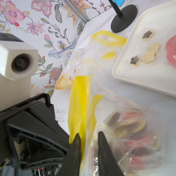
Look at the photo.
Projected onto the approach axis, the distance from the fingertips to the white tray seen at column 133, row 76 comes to 0.19 m.
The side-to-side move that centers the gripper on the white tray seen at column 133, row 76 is 0.12 m right.
